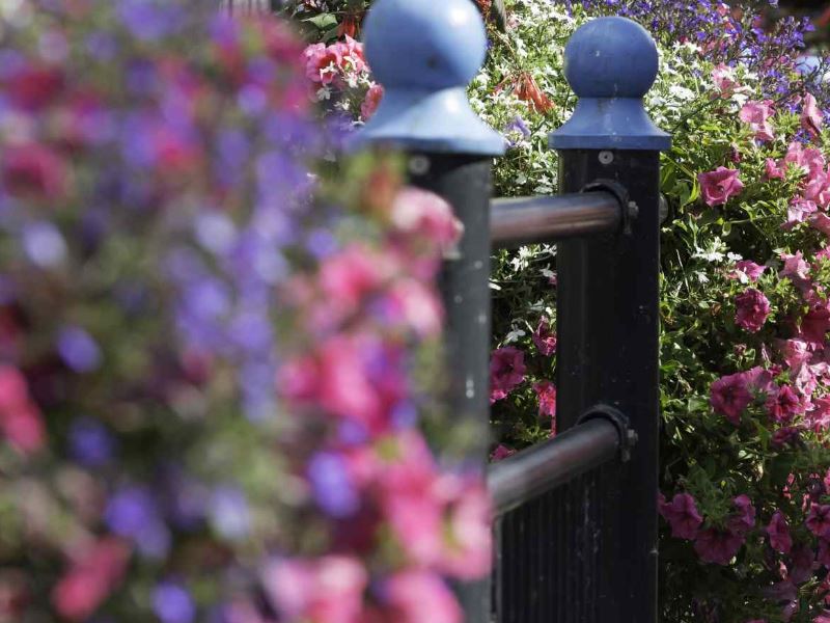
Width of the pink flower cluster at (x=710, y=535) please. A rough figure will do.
0.1 m
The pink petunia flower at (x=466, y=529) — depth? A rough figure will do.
1.0 m
